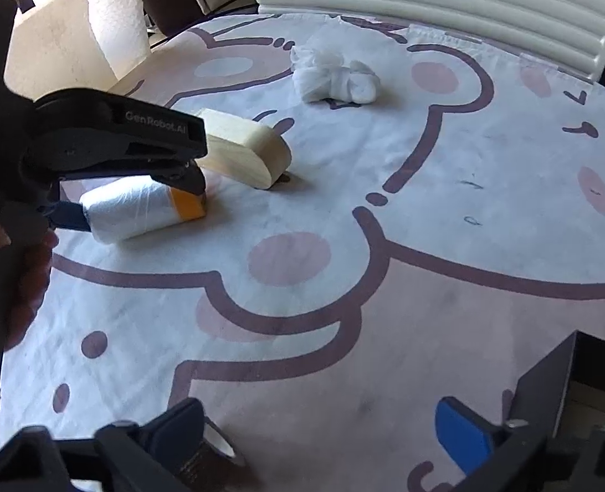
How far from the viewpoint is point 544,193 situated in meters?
0.259

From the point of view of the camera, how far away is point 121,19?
0.426 metres

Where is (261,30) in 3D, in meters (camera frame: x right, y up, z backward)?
(-0.050, 0.255, -0.437)

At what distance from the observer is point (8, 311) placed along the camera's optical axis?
14.0cm

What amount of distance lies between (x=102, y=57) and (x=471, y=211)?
0.467 meters

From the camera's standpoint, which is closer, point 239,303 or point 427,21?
point 239,303

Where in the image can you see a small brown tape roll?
(213, 466)

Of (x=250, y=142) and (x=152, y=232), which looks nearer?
(x=250, y=142)

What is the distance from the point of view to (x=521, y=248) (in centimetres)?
23.6

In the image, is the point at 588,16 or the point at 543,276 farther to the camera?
the point at 588,16

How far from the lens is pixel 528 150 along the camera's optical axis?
0.934ft

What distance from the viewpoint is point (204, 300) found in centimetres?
24.6

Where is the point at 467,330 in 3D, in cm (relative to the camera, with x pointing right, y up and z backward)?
(9.1, -4.5, -21.1)

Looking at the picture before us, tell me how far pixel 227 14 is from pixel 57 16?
0.790 ft

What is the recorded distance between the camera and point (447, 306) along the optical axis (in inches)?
8.72

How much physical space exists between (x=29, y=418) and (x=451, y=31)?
505mm

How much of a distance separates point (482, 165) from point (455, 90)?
0.320ft

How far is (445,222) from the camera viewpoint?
0.254 m
